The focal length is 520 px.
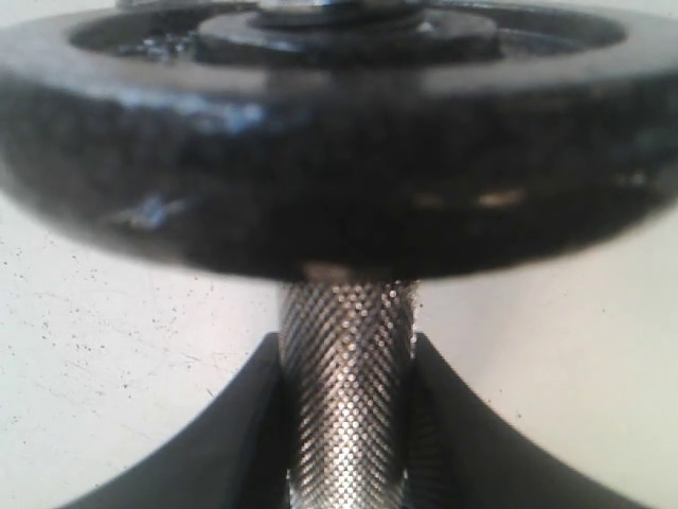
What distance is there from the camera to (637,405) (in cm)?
17.4

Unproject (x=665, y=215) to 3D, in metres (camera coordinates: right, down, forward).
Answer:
(0.101, -0.005, 0.163)

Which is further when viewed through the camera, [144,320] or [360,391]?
[144,320]

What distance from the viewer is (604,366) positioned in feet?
0.57

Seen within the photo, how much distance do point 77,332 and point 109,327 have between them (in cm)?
1.2

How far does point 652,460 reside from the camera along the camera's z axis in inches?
6.97

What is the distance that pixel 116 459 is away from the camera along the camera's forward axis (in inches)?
7.47

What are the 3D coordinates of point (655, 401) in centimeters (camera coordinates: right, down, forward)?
(10.5, 5.6, 17.3)

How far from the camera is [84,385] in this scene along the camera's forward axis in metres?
0.18

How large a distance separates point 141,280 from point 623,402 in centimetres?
16.6

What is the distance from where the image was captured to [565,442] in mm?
178

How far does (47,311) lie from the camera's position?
0.595ft

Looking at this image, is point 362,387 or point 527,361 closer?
point 362,387

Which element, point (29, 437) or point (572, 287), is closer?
point (572, 287)

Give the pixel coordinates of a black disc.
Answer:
[339, 170]

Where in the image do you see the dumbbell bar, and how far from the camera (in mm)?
[348, 393], 83 mm

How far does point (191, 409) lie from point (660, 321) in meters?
0.16

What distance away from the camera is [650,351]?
0.559 feet

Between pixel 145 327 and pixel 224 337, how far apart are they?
0.090ft
